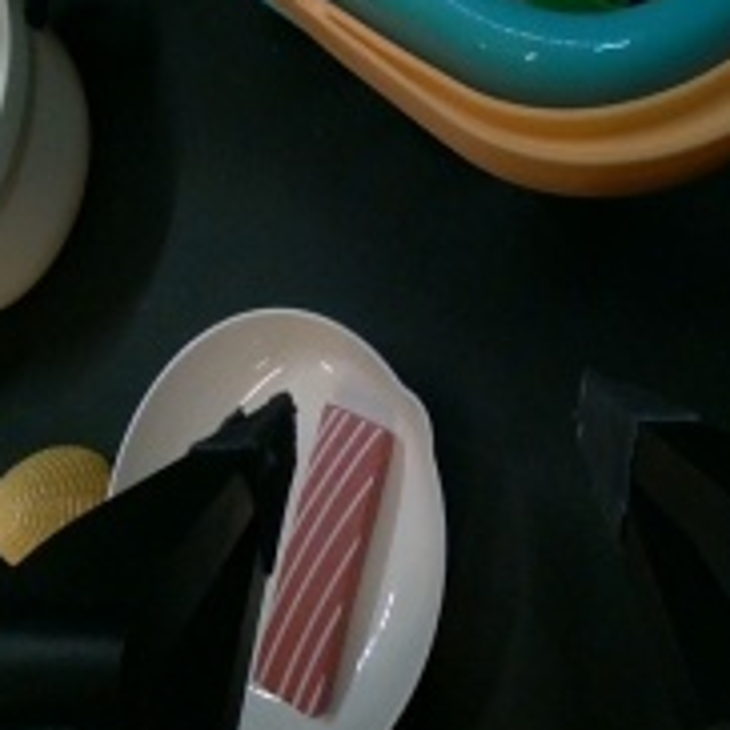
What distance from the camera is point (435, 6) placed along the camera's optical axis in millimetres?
111

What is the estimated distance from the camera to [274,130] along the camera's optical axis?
26.7 centimetres

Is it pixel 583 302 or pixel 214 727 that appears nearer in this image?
pixel 214 727

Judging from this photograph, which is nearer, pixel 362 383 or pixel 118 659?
pixel 118 659

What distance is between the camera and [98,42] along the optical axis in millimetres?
299

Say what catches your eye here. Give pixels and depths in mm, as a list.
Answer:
- teal basket (615, 34): 104 mm
- white plate (194, 411): 239 mm

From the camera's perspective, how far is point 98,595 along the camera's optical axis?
0.078 metres

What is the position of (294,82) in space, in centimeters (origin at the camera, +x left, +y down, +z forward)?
(3.0, -9.0, 26.8)

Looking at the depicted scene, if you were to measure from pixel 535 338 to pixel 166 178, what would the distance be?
166 millimetres

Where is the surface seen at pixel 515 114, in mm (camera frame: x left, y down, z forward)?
(-27, -33, 110)

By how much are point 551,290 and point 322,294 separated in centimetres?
8.8

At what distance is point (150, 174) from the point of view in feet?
0.921

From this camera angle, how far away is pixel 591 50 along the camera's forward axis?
104mm

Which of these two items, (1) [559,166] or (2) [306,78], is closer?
(1) [559,166]

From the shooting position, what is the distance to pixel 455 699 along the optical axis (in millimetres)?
216

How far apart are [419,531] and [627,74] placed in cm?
14.5

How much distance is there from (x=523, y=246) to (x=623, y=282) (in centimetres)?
3.7

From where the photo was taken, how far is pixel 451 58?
0.369 feet
